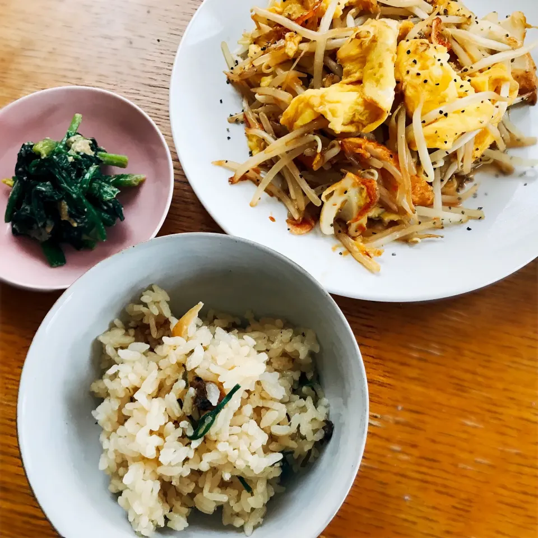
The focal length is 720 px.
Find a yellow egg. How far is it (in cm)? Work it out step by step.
Pixel: (355, 85)
Opposite edges: (293, 129), (397, 23)
Size in pixels = √((397 − 293)² + (129 − 23)²) = 148 px
Real size ≈ 6.6 cm
Depth = focal length × real size ÷ size in pixels = 720 × 6.6 ÷ 148 = 32.1 cm
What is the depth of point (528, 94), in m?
0.345
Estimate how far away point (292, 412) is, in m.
0.263
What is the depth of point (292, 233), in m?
0.320
